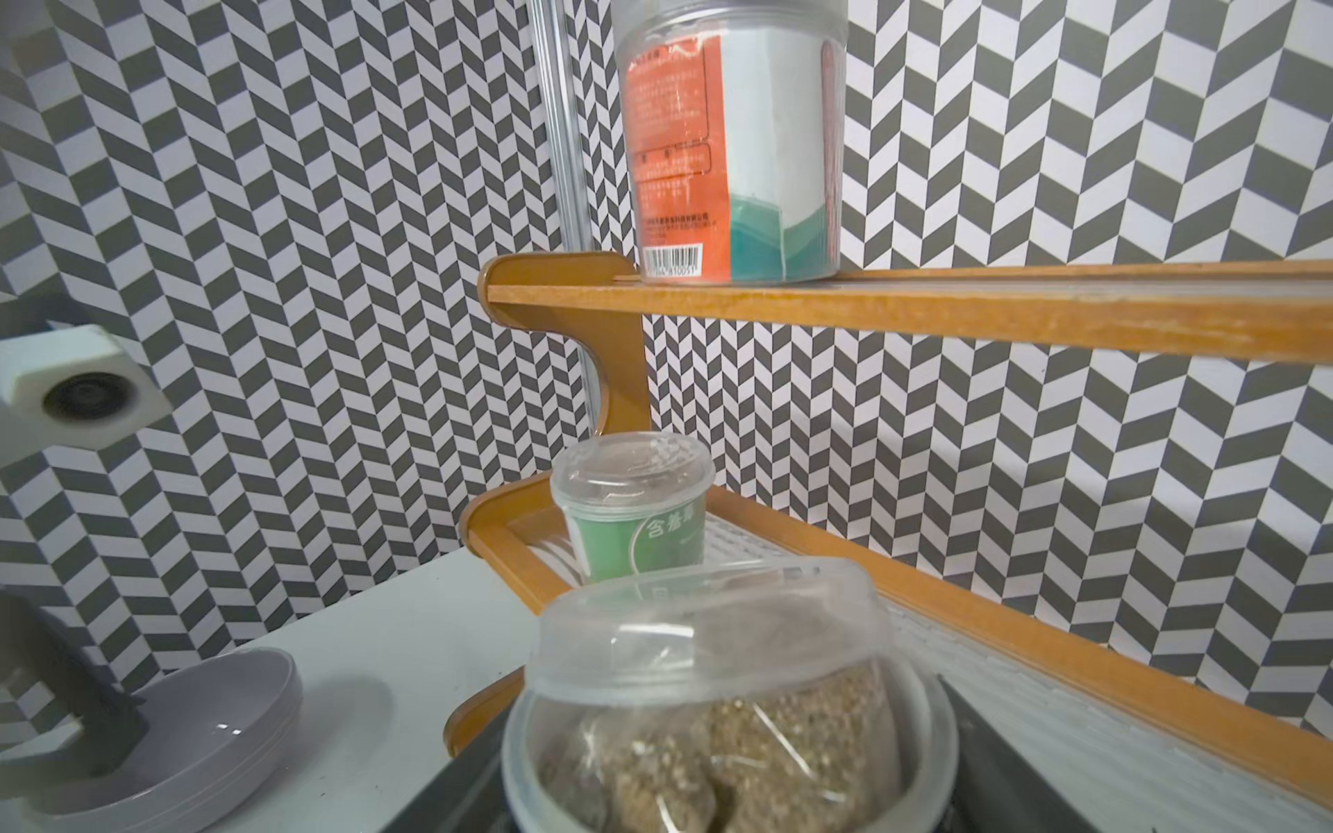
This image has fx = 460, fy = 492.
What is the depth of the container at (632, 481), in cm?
21.4
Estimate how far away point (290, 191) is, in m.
0.461
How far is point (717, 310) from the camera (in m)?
0.144
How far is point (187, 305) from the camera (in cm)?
42.5
